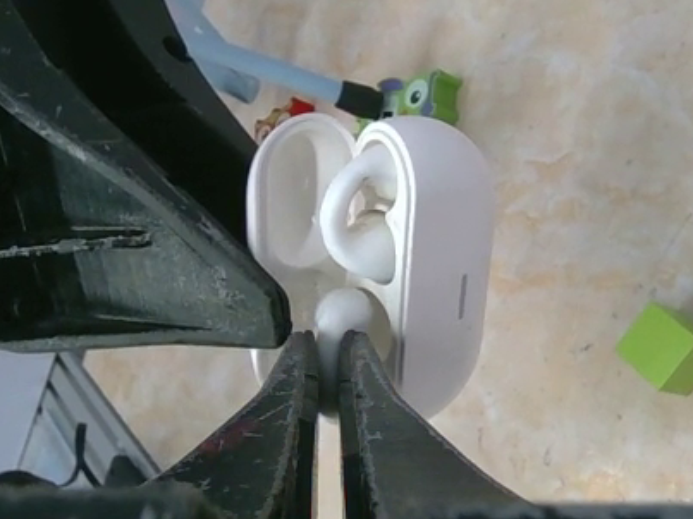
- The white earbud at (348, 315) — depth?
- 14.3 cm
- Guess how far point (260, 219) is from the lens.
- 14.9 cm
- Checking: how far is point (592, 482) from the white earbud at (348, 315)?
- 21.9 cm
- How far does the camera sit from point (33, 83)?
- 15.7 cm
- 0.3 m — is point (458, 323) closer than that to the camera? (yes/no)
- Yes
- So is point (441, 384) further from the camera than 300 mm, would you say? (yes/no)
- No
